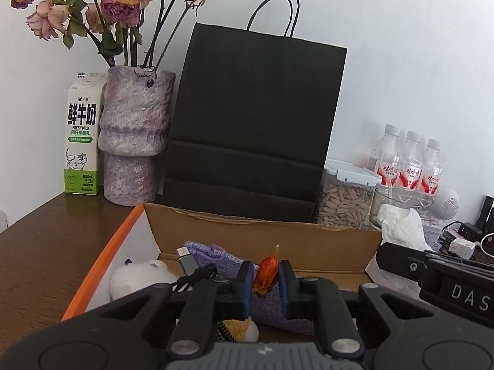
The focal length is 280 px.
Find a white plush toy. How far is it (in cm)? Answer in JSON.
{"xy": [140, 277], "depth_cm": 18.1}
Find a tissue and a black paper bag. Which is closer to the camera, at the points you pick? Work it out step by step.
Tissue: at (403, 224), depth: about 18.1 cm
Black paper bag: at (254, 130), depth: about 42.4 cm
Comparison: 18.1 < 42.4
Closer: tissue
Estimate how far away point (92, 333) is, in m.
0.056
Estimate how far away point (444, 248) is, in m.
0.519
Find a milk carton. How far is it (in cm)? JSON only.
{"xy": [83, 134], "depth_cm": 41.4}
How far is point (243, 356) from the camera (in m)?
0.055
